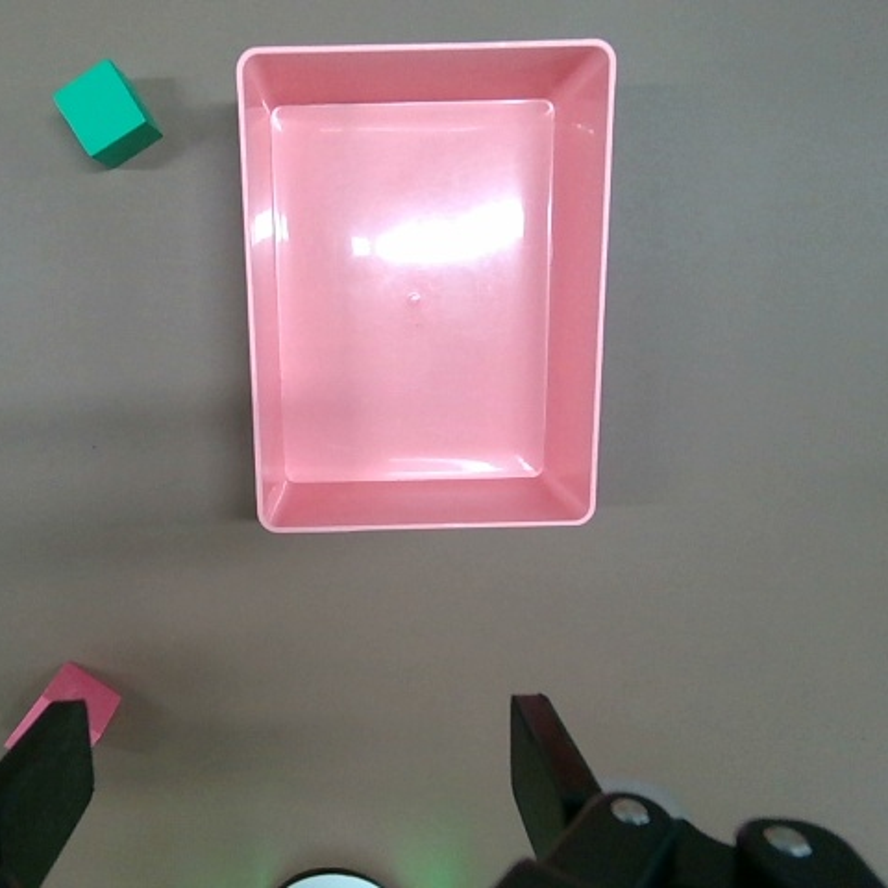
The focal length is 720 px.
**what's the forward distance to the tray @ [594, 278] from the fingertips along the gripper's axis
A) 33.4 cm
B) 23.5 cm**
A

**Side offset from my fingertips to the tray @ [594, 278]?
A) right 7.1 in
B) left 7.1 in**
A

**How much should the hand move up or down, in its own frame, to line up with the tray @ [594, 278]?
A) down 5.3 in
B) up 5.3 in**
B

